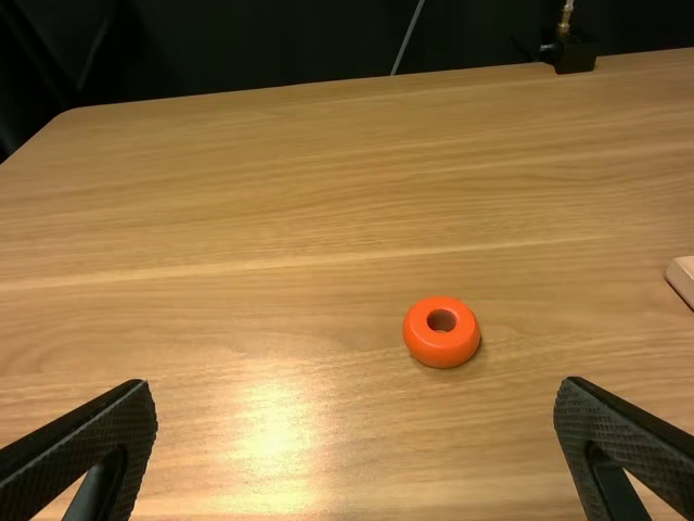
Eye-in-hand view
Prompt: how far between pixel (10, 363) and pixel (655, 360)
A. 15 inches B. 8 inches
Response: A.

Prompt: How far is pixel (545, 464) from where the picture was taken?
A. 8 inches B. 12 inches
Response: A.

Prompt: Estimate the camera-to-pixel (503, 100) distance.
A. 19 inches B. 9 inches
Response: A.

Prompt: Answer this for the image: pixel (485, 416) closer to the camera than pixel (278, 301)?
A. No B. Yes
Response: B.

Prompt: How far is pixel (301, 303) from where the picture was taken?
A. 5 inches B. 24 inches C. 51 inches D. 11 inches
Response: D.

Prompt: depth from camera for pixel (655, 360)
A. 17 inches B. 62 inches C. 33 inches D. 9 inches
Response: D.

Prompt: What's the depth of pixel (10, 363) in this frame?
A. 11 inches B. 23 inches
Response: A.

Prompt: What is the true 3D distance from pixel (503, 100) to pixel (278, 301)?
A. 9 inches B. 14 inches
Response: B.

